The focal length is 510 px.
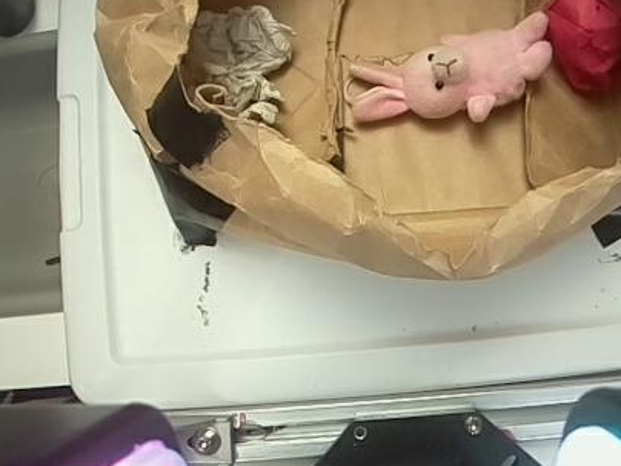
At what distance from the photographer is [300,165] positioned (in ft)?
0.556

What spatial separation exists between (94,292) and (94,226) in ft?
0.125

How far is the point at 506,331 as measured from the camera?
0.268m

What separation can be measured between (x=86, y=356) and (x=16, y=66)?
0.214 m

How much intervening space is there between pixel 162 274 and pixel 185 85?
14.8cm

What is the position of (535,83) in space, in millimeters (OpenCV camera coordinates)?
(124, -83, 272)

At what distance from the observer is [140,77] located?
0.189 metres

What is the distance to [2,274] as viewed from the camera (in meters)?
0.368

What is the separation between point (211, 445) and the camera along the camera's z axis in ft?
0.891

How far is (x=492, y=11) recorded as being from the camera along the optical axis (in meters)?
0.294

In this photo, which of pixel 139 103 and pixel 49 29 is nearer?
pixel 139 103

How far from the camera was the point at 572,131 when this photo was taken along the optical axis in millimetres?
271

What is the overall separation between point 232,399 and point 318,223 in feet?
0.491

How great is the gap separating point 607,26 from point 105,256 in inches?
11.55

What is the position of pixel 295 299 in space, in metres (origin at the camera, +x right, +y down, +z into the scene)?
(-0.008, 0.037, 0.284)

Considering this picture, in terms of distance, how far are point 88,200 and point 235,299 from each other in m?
0.104

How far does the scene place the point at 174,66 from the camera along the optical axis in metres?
0.177

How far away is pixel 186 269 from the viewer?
0.960ft

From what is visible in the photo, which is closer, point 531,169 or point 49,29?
point 531,169

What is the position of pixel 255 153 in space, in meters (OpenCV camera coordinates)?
(-0.018, -0.027, 0.174)

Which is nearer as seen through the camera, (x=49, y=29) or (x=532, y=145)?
(x=532, y=145)

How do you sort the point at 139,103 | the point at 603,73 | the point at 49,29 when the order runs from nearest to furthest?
1. the point at 139,103
2. the point at 603,73
3. the point at 49,29

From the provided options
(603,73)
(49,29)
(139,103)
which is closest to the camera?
(139,103)
